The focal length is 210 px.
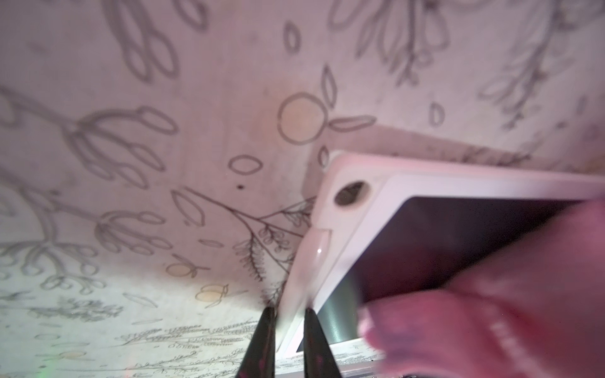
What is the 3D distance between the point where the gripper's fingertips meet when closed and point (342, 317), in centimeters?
2.7

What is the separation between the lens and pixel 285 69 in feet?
0.106

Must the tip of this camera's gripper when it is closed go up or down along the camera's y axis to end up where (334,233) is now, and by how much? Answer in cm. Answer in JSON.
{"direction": "up", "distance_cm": 4.0}

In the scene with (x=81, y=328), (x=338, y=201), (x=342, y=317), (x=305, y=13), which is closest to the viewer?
(x=305, y=13)

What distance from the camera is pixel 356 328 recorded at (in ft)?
0.418

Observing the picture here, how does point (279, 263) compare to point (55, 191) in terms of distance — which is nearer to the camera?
point (55, 191)

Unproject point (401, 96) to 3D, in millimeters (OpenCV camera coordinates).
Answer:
(19, -17, 38)

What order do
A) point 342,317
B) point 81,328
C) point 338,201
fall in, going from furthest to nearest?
point 342,317, point 81,328, point 338,201

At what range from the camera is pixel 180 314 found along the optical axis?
0.084m

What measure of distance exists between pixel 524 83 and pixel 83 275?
4.35 inches

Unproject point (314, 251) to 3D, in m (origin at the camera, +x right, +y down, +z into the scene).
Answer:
(0.006, 0.016, 0.063)

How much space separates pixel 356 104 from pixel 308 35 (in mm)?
13

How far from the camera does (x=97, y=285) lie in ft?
0.201

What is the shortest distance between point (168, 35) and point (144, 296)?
7.5cm

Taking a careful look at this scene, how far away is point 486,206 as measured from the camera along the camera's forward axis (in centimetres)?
6.2

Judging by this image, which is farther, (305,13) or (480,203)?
(480,203)

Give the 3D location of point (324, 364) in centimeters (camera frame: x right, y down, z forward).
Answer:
(0.8, 4.7, 6.3)

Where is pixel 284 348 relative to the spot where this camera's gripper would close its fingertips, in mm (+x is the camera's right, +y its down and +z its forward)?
(-7, 32, 27)

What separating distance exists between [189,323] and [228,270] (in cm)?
4.4

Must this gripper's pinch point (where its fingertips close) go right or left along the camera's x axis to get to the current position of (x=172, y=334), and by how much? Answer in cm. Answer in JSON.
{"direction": "left", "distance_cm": 5.7}

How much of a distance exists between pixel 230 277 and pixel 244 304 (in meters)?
0.023

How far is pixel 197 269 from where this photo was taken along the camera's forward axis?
0.214 feet

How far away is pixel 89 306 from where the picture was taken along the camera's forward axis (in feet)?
0.223

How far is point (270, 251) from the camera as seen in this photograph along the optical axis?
6.5 centimetres

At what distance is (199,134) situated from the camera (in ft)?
0.120

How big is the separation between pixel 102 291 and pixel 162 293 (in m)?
0.016

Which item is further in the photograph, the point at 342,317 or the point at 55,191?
the point at 342,317
